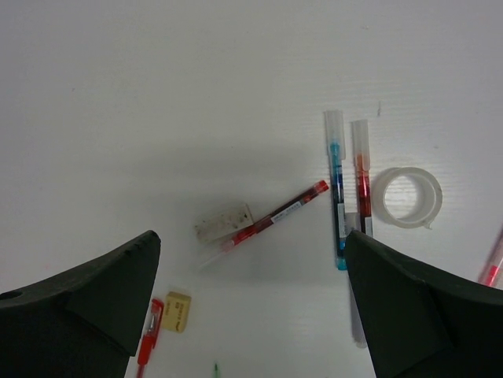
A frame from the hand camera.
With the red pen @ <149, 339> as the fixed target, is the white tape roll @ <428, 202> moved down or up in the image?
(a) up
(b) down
(b) down
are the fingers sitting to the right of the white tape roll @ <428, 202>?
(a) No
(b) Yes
(a) No
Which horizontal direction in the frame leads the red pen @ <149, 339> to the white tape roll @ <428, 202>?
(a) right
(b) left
(a) right
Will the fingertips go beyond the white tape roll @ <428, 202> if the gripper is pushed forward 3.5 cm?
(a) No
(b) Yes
(a) No
